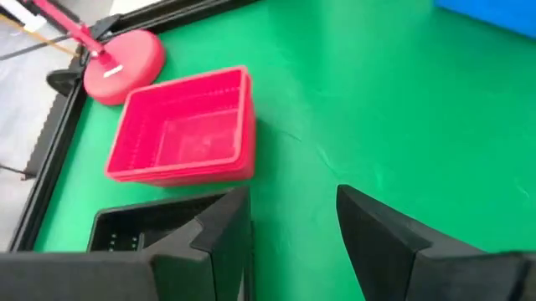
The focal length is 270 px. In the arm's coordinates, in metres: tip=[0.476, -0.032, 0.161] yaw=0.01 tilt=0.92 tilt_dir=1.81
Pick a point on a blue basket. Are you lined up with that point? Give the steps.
Blue basket: at (511, 13)
Going straight down, the gripper lands at: (333, 262)
Gap right in the image: about 0.206 m
Gap up in the image: about 0.219 m
Image right, in the arm's axes = (cos(yaw), sin(yaw)) = (cos(0.01), sin(0.01)) = (1.000, 0.010)
Image up, in the arm's axes = (-sin(yaw), cos(yaw)) = (-0.010, 1.000)
Move = gap right * image right + gap up * image up = 0.206 * (1.000, 0.010) + 0.219 * (-0.010, 1.000) = (0.204, 0.221) m
Target = tip + move = (0.476, -0.032) + (0.204, 0.221) = (0.680, 0.189) m
Length of the move = sqrt(0.204^2 + 0.221^2) = 0.301 m
Lined up (within 0.02 m)? 0.301 >= 0.02, so no
